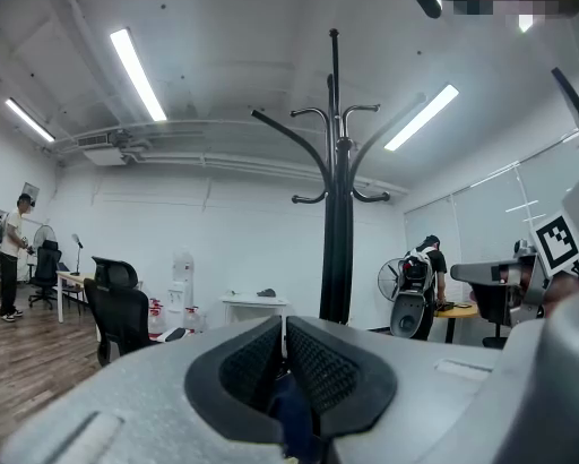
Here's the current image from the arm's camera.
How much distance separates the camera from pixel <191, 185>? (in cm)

278.4 cm.

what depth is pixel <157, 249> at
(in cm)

241.4 cm.

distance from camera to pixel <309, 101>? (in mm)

2458 mm.

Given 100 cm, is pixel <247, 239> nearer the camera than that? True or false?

False.

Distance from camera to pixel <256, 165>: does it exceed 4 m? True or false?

False.

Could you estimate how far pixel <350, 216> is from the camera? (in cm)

31.9 cm.

